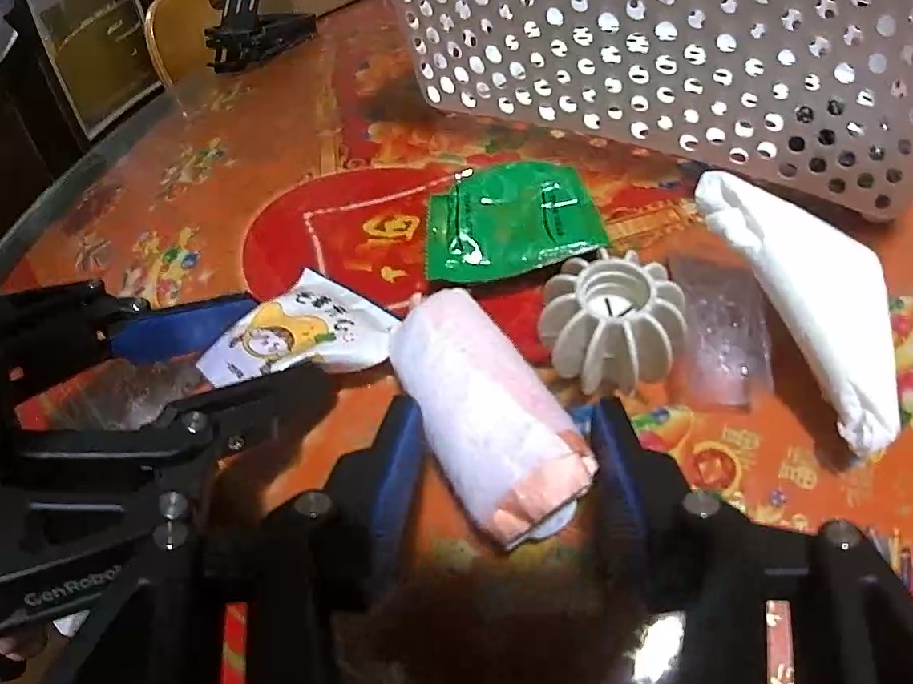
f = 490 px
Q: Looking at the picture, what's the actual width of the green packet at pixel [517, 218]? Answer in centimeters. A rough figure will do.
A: Somewhere near 7 cm.
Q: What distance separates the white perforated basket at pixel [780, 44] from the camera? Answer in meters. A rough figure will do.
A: 0.14 m or so.
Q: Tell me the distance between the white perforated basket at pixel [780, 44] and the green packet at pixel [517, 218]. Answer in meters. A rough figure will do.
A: It's about 0.12 m.
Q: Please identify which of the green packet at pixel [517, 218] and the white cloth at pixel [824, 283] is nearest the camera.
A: The white cloth is closer to the camera.
